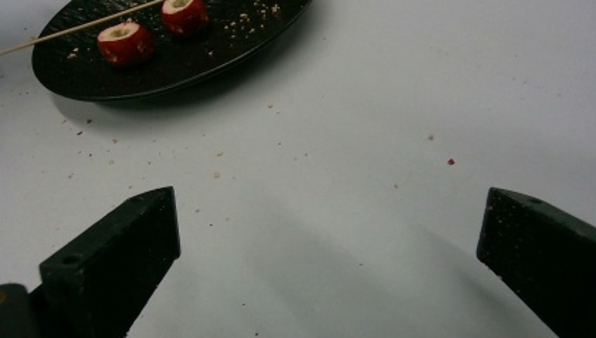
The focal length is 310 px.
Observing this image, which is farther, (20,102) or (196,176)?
(20,102)

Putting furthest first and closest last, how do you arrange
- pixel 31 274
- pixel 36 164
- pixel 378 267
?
pixel 36 164, pixel 31 274, pixel 378 267

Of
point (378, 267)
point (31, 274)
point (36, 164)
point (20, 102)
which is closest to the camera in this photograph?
point (378, 267)

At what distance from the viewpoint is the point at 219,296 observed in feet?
0.38

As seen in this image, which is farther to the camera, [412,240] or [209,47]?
[209,47]

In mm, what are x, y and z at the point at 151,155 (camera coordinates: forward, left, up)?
(167, 80, 7)

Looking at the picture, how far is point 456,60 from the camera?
0.551 ft

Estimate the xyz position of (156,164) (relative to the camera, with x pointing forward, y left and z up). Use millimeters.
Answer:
(163, 75, 3)

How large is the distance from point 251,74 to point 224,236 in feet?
0.35

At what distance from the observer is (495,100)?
0.15 meters

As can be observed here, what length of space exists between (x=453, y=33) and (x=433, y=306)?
0.16 metres

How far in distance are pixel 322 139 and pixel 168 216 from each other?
0.09 metres

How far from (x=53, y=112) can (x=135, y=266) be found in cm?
20.0

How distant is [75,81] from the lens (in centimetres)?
18.8

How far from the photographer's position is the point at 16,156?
0.19 m

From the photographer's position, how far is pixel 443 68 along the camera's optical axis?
6.54 inches

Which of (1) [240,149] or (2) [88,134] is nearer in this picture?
(1) [240,149]

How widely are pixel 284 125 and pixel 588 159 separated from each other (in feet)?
0.43

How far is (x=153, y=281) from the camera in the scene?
0.07 meters

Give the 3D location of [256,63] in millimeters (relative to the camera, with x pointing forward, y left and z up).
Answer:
(199, 27, 68)

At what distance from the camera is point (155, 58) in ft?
0.67

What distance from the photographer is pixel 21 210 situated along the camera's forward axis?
160mm

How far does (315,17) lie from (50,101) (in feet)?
0.64
